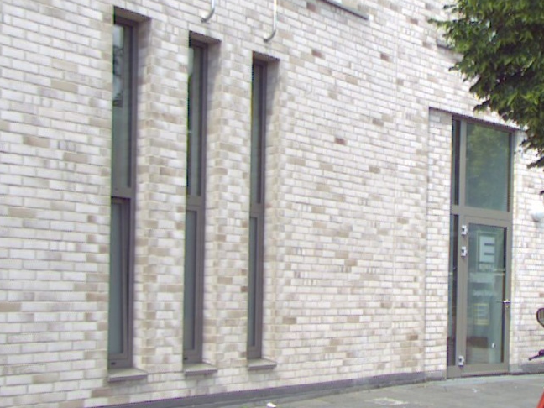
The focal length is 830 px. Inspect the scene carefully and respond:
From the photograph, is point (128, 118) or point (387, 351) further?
point (387, 351)

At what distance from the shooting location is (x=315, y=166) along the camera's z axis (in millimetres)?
9729

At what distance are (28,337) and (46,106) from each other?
1881 millimetres

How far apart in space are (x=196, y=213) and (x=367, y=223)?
2.61 meters

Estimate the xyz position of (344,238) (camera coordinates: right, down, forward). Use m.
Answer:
(0.89, 0.40, 10.08)

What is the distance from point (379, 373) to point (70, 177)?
492cm

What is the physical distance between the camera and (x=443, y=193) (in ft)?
37.9

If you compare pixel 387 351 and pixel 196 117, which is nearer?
pixel 196 117

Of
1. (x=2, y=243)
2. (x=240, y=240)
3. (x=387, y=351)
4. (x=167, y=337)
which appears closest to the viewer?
(x=2, y=243)

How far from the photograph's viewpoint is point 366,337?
10.3 m

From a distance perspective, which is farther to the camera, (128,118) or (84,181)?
(128,118)

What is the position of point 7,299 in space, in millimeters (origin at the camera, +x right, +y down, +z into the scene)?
(-2163, 760, 6873)

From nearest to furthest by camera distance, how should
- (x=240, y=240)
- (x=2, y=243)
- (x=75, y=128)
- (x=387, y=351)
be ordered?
(x=2, y=243)
(x=75, y=128)
(x=240, y=240)
(x=387, y=351)

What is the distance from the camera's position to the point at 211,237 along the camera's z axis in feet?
28.4

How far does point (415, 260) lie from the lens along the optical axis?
36.2 feet

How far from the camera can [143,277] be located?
795 cm

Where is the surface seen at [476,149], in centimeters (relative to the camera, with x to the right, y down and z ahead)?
(330, -83, 1344)

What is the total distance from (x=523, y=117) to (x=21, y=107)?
4020mm

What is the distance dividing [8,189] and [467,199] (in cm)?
701

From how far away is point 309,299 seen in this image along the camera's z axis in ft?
31.3

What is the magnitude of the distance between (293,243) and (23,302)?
336cm

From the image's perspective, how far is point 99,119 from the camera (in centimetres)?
758

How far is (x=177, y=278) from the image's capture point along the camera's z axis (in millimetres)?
8122
